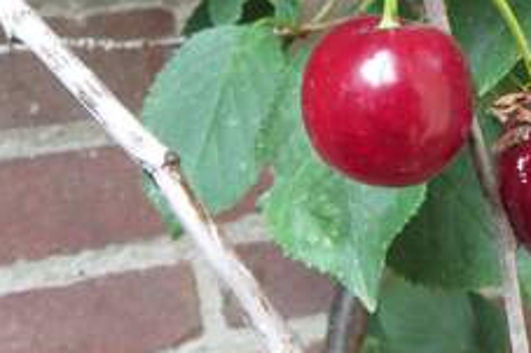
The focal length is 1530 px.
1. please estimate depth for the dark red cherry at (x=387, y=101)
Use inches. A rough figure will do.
It's roughly 7 inches from the lens.
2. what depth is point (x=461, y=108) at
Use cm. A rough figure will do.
Approximately 18 centimeters.
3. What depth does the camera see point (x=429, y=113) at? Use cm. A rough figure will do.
Close to 17 centimeters.
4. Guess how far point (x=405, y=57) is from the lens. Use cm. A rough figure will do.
Maybe 17 centimeters.
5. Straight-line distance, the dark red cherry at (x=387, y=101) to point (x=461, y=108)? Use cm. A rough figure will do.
1 centimeter or so.
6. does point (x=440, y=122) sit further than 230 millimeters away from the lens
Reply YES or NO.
NO.
